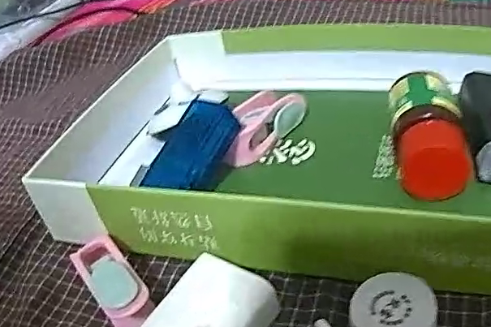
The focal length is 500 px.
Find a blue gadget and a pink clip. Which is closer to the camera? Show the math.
Blue gadget: at (198, 151), depth ≈ 20.4 cm
Pink clip: at (110, 285), depth ≈ 16.8 cm
Compare the depths: 16.8 < 20.4
Answer: pink clip
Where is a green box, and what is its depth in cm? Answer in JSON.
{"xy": [360, 248], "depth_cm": 15.9}
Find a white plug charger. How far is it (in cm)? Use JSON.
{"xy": [210, 321], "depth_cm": 15.3}
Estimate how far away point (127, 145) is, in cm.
26.0
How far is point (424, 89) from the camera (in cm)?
19.7
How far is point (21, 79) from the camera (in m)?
0.35
